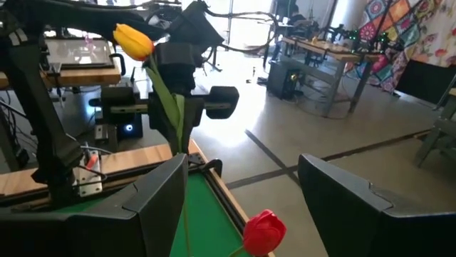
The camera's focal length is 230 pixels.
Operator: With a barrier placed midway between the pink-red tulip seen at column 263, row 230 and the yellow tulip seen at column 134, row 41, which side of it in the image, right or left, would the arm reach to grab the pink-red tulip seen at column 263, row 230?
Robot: Right
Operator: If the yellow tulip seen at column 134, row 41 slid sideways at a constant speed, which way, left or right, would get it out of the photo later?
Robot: Right
